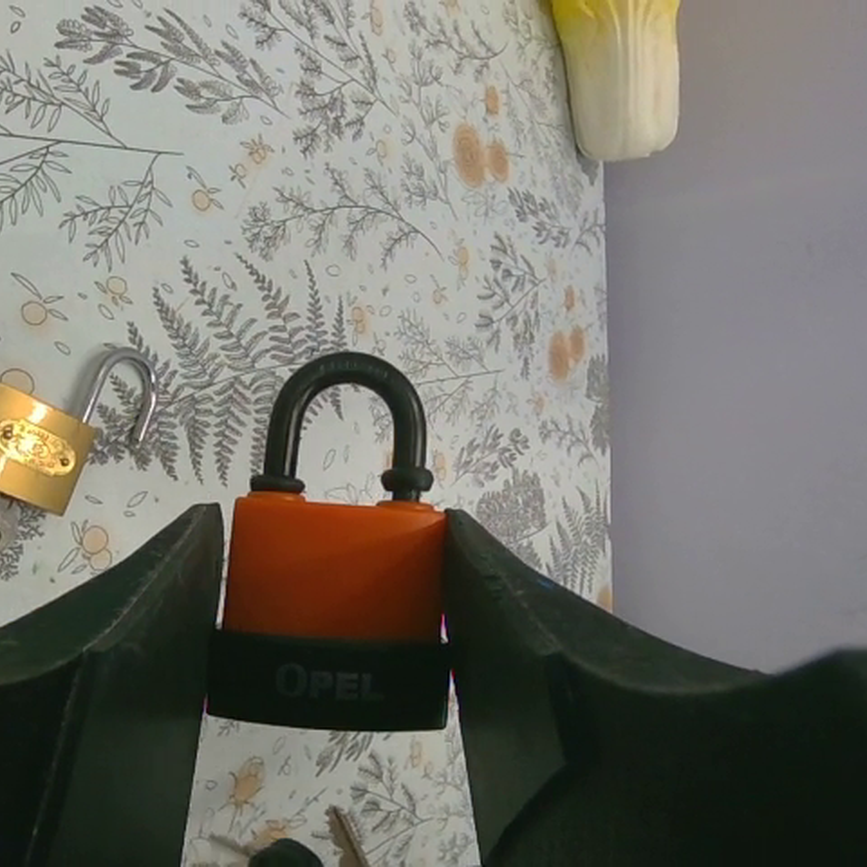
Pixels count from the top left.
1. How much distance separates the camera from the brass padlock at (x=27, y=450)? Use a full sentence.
From where the picture was taken, the brass padlock at (x=27, y=450) is about 21.7cm away.
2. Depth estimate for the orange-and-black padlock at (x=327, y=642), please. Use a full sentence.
The picture puts the orange-and-black padlock at (x=327, y=642) at a depth of 12.7cm.
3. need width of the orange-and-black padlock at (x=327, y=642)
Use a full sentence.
To grasp the orange-and-black padlock at (x=327, y=642), the gripper must open about 3.9cm.
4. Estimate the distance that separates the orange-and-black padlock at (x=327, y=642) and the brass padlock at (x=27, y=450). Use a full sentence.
The real-world distance between the orange-and-black padlock at (x=327, y=642) and the brass padlock at (x=27, y=450) is approximately 13.4cm.
